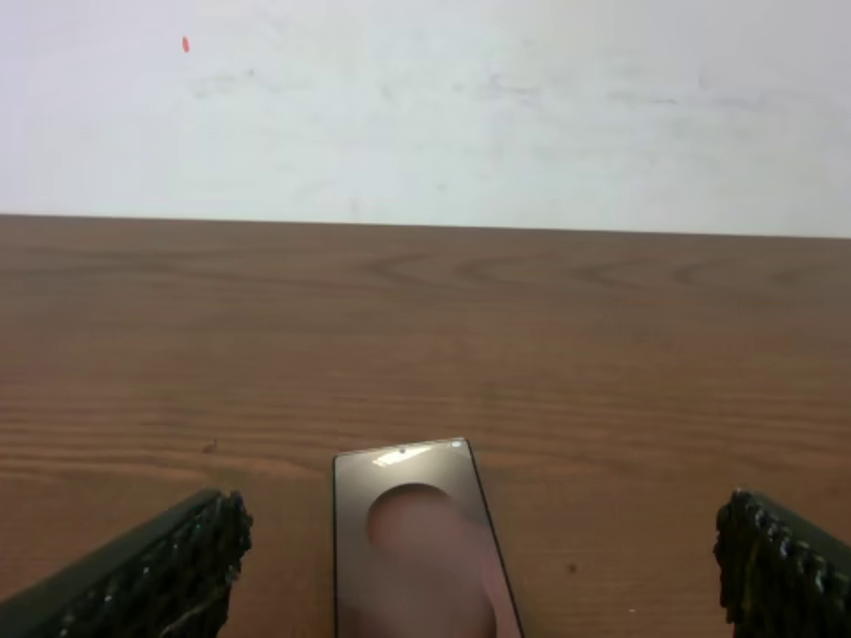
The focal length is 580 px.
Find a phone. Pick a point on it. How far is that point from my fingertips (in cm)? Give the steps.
Where the fingertips would meet: at (479, 523), depth: about 9.5 cm
Phone: at (422, 587), depth: about 26.2 cm
Forward = object depth - fingertip depth = 26.2 - 9.5 = 16.7 cm
Right of the fingertips: about -2.8 cm
Down from the fingertips: about 8.8 cm
Distance = sqrt(forward^2 + right^2 + down^2) = sqrt(16.7^2 + (-2.8)^2 + 8.8^2) = 19.1 cm
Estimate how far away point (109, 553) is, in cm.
6.9
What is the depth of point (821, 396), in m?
0.405
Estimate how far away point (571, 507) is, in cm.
30.7
